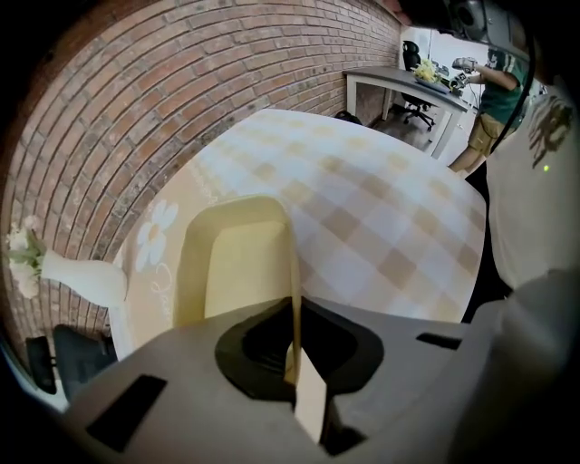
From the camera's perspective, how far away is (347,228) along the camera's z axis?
0.462 ft

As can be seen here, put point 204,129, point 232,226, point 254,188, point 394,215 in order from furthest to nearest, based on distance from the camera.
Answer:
point 204,129
point 254,188
point 232,226
point 394,215

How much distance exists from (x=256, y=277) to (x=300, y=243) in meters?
0.06

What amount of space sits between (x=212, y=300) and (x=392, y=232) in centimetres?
21.8

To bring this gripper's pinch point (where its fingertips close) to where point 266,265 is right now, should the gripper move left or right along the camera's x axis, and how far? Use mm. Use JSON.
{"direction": "left", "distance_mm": 34}

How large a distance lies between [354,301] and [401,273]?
55mm

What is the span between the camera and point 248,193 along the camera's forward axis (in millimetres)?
196

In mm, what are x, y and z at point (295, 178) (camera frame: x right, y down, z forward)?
(7, -75, 187)

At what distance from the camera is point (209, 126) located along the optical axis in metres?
0.40

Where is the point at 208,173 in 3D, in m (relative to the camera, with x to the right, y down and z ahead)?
(-0.173, -0.123, 0.252)

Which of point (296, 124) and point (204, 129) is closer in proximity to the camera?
point (296, 124)

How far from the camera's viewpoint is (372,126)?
4.192 feet

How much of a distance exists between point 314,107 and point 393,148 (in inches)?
30.78

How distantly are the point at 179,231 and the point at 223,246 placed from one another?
0.12 meters

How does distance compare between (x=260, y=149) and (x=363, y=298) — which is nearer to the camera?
(x=363, y=298)

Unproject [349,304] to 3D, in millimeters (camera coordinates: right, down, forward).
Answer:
(54, 67, 111)

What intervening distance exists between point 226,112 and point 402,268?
0.68 meters

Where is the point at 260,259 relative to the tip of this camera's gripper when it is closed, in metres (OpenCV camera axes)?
(-0.041, -0.022, 0.037)

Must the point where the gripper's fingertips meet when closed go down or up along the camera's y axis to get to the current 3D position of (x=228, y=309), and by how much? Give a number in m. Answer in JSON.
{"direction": "down", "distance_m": 0.034}

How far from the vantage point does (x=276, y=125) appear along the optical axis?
27.3 centimetres

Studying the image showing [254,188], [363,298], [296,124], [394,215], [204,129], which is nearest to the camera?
[363,298]

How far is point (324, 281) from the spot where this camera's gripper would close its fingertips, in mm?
29

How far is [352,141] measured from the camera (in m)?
0.20

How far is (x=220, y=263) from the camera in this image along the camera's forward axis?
0.15 metres

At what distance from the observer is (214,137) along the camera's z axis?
1.425 feet

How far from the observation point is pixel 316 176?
0.18 meters

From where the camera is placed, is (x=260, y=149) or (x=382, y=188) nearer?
(x=382, y=188)
